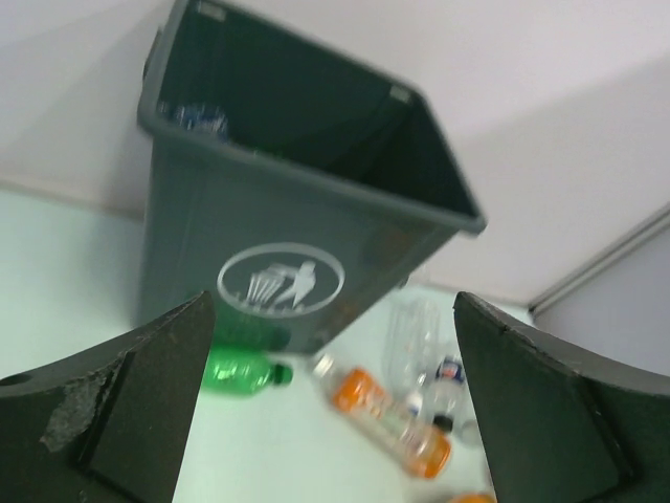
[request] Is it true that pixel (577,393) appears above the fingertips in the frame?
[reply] No.
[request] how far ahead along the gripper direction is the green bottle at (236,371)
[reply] Around 12.9 centimeters to go.
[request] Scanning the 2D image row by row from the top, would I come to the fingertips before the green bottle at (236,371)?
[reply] Yes.
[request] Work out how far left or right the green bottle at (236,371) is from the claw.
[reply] I'd say 12.4 centimeters to the left.
